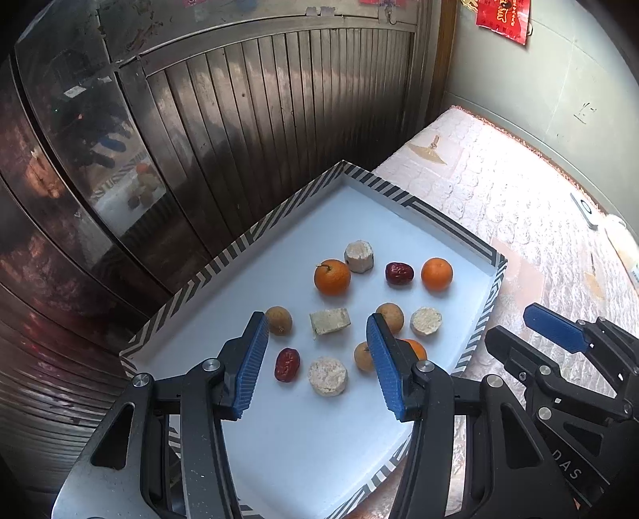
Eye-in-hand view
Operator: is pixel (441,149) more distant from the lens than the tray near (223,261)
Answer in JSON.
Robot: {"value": true}
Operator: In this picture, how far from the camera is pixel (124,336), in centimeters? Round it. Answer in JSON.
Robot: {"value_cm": 23}
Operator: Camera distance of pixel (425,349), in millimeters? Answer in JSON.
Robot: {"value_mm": 195}
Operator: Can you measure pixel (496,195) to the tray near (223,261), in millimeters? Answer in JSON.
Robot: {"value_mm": 394}
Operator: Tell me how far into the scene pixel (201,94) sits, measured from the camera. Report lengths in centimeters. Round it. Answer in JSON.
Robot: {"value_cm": 18}
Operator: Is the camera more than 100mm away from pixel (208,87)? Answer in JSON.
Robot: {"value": true}
